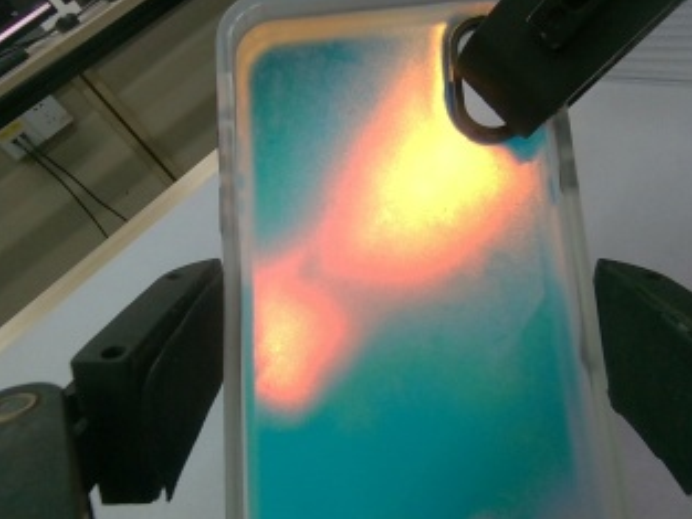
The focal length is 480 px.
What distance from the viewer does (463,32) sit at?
3.76 inches

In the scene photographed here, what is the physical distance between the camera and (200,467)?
207 mm

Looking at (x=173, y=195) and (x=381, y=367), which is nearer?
(x=381, y=367)

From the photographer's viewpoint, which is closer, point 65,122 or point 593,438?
point 593,438

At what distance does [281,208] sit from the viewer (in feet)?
0.295

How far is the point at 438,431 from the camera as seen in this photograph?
0.265 ft

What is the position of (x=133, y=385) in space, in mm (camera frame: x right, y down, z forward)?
(-28, 17, 64)

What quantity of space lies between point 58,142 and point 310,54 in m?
1.424

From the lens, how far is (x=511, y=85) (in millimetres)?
82

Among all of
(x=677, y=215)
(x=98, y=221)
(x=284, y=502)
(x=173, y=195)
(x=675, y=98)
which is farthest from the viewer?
(x=98, y=221)

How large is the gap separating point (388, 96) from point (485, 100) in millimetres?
19

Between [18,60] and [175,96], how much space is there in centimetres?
43.9

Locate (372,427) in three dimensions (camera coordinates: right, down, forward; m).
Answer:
(0.005, 0.028, 0.081)

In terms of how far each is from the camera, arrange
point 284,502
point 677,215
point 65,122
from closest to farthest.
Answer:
point 284,502 → point 677,215 → point 65,122

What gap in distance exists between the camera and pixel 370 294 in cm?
8.6

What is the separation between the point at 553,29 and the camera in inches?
2.92

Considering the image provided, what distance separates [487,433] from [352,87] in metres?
0.069

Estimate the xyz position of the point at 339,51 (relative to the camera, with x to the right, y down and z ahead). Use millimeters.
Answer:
(-1, -42, 96)

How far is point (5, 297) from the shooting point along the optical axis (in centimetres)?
130.2

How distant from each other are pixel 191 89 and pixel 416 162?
151.2cm

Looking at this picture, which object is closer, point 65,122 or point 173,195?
point 173,195

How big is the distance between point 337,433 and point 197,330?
0.029m

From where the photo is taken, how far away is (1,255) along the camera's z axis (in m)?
1.267
